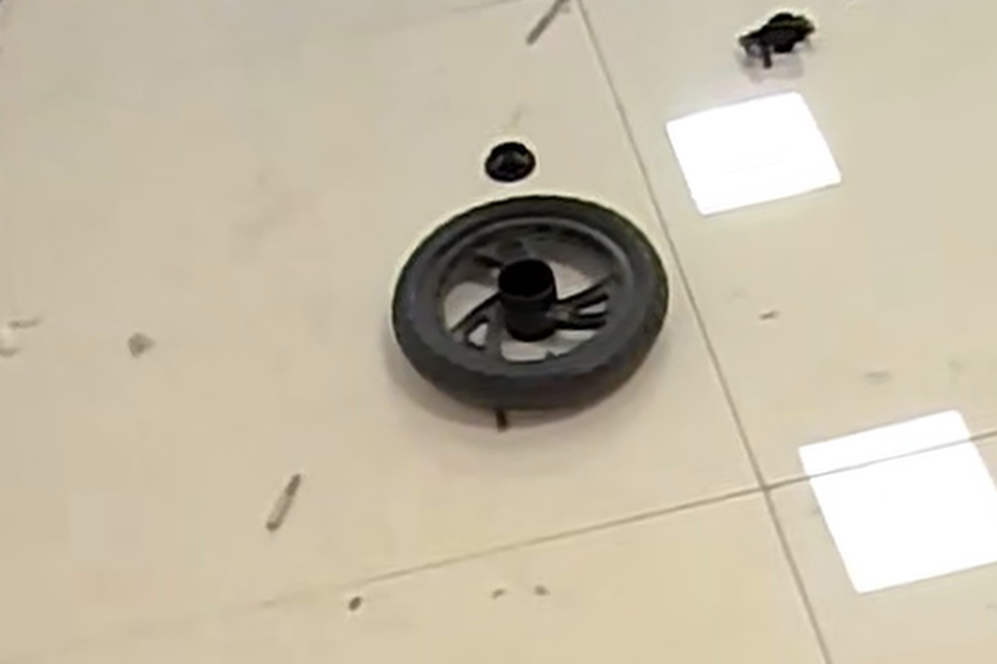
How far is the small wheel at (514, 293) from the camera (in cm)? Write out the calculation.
Endpoints: (391, 304), (669, 304)
True size ≈ 27.9 cm
Size in the image = 669 − 391 = 278 px
Focal length ≈ 1370 px
Depth = focal length × true size / size in the image = 1370 × 27.9 / 278 = 137.5 cm
